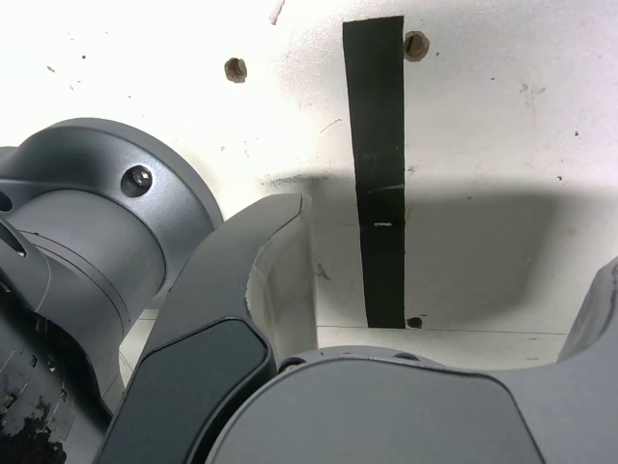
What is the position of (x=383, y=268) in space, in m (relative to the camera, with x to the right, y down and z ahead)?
(0.038, 0.017, 0.183)

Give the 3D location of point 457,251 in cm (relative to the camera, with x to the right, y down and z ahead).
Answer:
(6.9, 0.9, 17.1)

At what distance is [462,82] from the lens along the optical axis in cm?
13.0

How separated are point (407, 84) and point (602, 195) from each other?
89mm

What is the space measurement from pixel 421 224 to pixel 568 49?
0.260ft

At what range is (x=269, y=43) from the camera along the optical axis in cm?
13.3

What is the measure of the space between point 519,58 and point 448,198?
0.056 meters

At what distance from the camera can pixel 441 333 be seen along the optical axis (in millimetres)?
203

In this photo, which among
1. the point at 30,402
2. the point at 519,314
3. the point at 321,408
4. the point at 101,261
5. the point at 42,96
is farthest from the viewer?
the point at 519,314

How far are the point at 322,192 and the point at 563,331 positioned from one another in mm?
142

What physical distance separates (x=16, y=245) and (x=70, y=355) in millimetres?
39

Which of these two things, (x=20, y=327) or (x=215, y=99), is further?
(x=215, y=99)

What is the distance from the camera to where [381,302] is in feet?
0.644

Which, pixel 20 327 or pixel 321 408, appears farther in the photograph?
pixel 20 327

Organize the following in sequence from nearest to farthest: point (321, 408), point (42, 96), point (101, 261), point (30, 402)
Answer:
1. point (321, 408)
2. point (30, 402)
3. point (101, 261)
4. point (42, 96)

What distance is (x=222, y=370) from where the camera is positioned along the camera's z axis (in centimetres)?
6.6

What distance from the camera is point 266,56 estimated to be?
5.32 inches

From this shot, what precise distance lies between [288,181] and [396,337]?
110mm

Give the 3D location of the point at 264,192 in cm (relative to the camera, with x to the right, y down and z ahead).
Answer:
(-1.9, -1.8, 16.9)

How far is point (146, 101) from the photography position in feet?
0.500

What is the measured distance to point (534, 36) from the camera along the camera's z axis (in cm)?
11.9

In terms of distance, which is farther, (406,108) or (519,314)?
(519,314)

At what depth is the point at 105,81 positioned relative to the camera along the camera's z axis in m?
0.150
